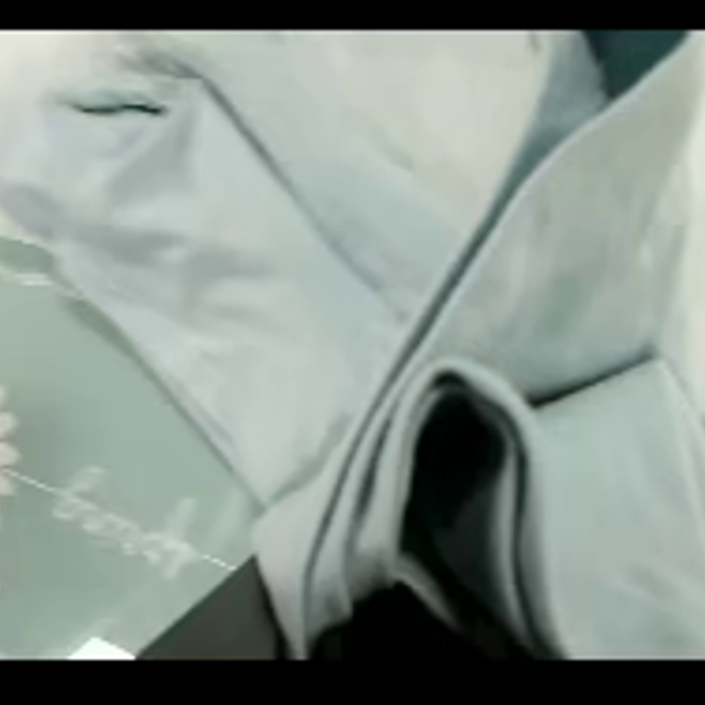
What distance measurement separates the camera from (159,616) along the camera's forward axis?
40.7 cm

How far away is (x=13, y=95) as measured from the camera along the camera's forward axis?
510 mm

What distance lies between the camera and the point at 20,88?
507mm

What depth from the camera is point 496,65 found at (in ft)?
1.249

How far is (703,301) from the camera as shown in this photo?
34.6 cm

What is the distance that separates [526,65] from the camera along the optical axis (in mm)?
375

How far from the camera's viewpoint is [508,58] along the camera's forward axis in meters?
0.378
